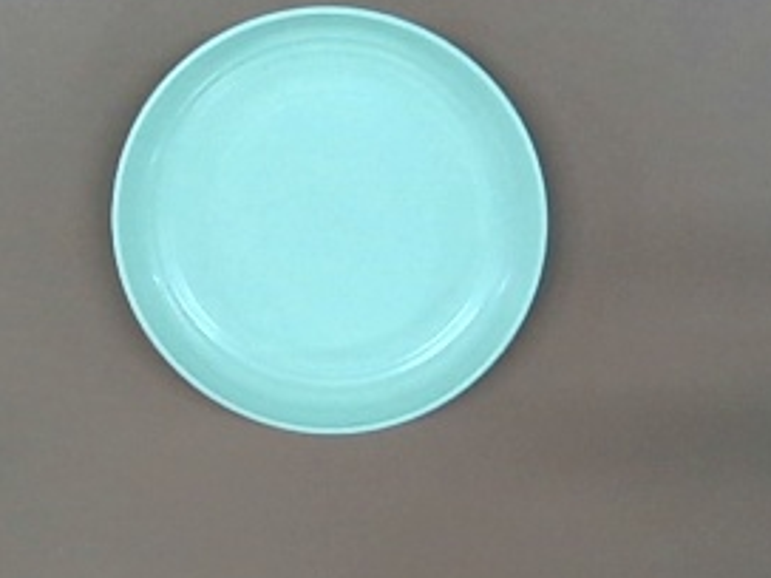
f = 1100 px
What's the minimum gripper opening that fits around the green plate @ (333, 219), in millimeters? 199 mm
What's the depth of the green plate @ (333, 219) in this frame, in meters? 0.519 m
